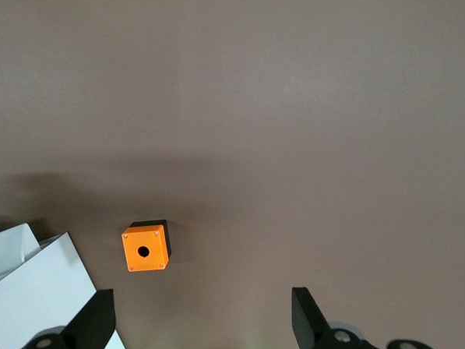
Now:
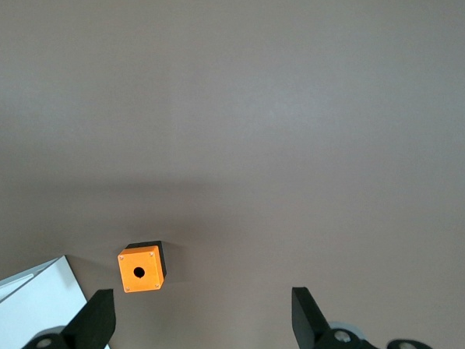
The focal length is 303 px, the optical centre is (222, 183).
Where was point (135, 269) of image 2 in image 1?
[140, 249]
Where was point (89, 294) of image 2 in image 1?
[93, 271]
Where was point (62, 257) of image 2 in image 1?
[65, 234]
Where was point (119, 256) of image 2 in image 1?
[123, 235]
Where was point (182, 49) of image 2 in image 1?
[192, 15]
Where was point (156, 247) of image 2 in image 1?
[161, 226]
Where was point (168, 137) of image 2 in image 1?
[175, 111]
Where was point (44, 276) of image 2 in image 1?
[46, 253]
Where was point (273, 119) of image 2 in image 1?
[288, 94]
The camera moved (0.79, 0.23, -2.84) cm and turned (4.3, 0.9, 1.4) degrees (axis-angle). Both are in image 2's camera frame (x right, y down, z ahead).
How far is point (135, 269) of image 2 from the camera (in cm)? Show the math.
In image 1: (140, 249)
Lens distortion: small
With the camera's turn undone = (140, 249) rotated by (-4.3, -0.9, -1.4) degrees = (135, 276)
Shift in y = 276 - 269 = 7 px, too small to triangulate
Depth ≈ 58.4 cm
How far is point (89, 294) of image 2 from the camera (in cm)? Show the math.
In image 1: (93, 271)
Lens distortion: small
With the camera's turn undone = (93, 271) rotated by (-4.3, -0.9, -1.4) degrees = (86, 300)
Shift in y = 300 - 294 = 6 px, too small to triangulate
Depth ≈ 65.5 cm
